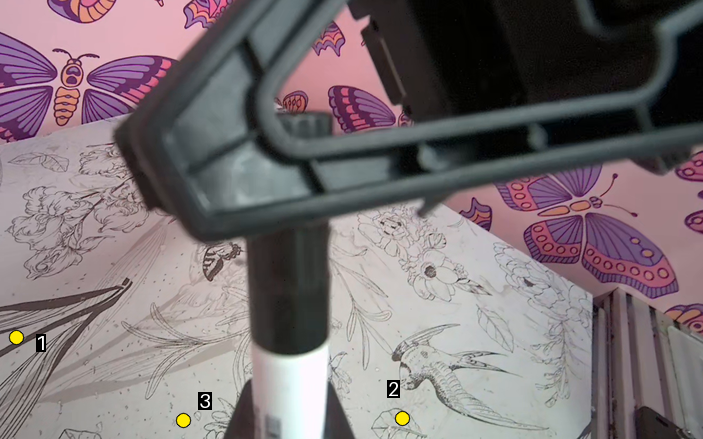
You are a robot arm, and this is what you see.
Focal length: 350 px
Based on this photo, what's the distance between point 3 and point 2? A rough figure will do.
191 millimeters
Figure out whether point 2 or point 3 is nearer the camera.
Point 3
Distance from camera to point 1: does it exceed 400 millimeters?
No
